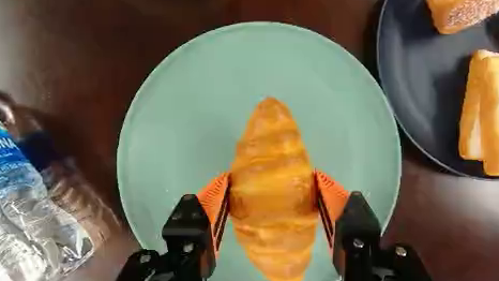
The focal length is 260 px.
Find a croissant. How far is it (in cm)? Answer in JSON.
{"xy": [272, 202], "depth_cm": 16.7}
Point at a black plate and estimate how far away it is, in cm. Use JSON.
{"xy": [422, 62], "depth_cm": 26.4}
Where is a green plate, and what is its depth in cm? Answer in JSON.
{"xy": [192, 108], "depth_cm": 23.5}
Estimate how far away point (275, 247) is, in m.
0.170
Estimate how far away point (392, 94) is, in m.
0.252
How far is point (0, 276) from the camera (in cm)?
17.7
